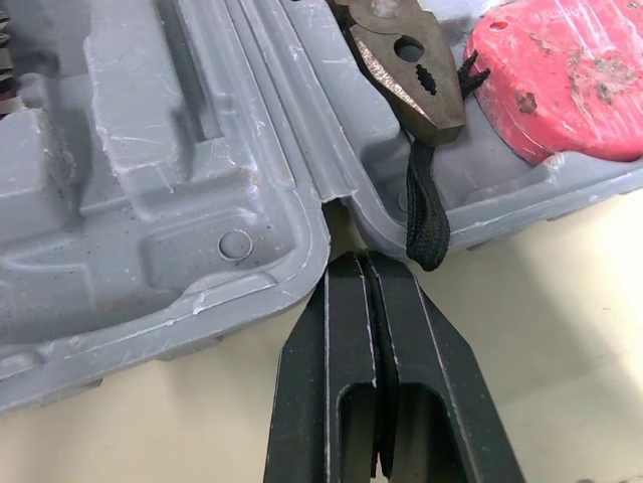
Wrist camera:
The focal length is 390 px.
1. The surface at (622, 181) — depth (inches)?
4
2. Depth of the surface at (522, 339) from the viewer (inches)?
4
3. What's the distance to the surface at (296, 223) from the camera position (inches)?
3
